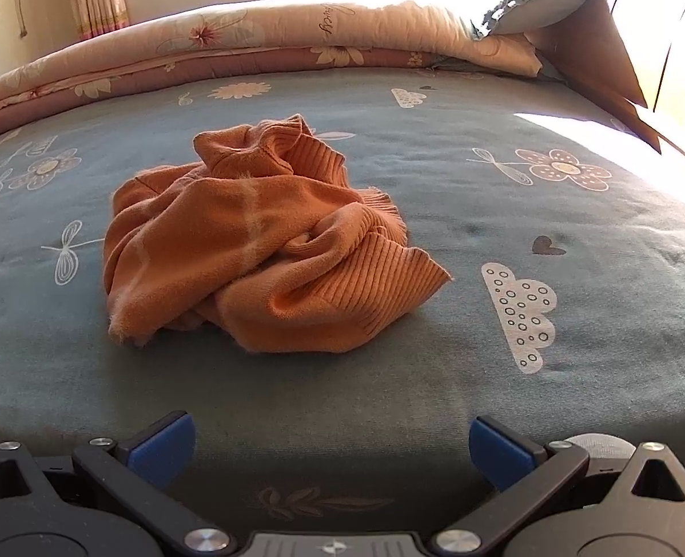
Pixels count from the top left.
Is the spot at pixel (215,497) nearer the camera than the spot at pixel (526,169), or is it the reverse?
the spot at pixel (215,497)
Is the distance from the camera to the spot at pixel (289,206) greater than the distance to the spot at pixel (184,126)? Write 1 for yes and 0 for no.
0
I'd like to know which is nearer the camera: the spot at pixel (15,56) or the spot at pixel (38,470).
the spot at pixel (38,470)
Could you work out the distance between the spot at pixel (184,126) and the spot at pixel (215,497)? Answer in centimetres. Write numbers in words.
seventy-one centimetres
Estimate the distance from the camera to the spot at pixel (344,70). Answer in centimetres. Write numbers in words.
one hundred four centimetres
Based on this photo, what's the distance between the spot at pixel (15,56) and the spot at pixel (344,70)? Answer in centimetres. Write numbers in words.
two hundred twenty-seven centimetres
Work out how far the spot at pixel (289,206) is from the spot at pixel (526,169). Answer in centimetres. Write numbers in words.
forty-one centimetres
